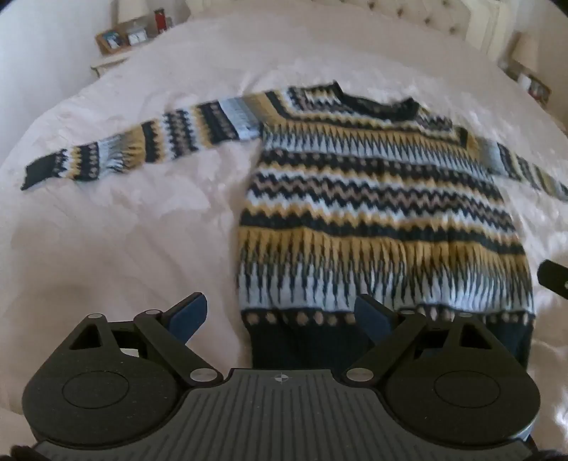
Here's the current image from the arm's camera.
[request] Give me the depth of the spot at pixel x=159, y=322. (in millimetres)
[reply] 94 millimetres
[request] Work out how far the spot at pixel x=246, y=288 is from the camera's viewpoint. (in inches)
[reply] 9.4 inches
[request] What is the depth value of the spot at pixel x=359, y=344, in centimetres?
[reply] 21.3 centimetres
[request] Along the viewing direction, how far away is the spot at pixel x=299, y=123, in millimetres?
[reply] 399 millimetres
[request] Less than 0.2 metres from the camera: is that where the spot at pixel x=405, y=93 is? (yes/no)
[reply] no
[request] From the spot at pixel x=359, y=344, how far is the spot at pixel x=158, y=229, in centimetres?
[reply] 24.5 centimetres
